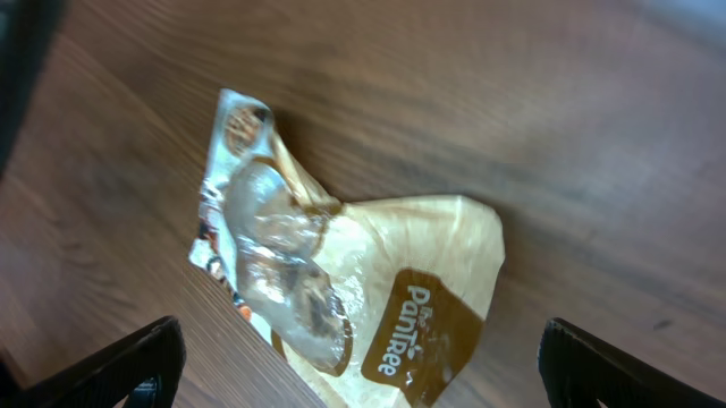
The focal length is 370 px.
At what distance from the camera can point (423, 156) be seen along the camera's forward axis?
9.10 inches

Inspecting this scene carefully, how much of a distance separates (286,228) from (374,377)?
99 mm

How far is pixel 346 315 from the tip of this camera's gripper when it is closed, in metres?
0.113

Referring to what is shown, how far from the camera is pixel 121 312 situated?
34.0 centimetres

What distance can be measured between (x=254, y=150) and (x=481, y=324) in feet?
0.562

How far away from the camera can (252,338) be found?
0.925ft

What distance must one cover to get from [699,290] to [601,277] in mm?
41

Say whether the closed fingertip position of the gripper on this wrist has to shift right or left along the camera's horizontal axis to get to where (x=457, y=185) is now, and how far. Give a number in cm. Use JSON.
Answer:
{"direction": "right", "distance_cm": 5.9}

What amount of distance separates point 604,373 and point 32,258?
518 mm

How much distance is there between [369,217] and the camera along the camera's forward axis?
20.5cm

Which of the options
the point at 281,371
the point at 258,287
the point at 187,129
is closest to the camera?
the point at 258,287

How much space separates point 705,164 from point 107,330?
46.6 cm

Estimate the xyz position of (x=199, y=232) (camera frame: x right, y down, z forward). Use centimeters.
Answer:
(-12.6, 2.4, 28.9)

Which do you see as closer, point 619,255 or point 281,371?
point 619,255

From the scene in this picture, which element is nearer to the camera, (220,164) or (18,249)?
(220,164)

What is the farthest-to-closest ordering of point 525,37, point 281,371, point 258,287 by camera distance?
point 281,371
point 258,287
point 525,37

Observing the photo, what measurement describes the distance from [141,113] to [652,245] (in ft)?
1.271

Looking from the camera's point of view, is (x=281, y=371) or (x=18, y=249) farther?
(x=18, y=249)

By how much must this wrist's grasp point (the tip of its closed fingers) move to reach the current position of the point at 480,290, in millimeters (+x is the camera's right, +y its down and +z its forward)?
(64, 12, 100)

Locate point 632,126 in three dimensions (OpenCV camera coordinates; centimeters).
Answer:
(14.2, -4.0, 18.9)

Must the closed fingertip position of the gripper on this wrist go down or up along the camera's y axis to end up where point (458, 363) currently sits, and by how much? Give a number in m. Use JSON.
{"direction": "down", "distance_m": 0.052}

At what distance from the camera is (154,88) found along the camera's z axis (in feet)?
1.053

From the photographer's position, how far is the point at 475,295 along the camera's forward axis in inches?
7.62

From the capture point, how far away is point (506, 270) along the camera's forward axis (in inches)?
8.39

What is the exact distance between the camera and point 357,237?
20.3 cm

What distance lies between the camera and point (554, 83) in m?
0.203

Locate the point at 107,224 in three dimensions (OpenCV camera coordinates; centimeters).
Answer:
(-24.0, 2.1, 34.7)
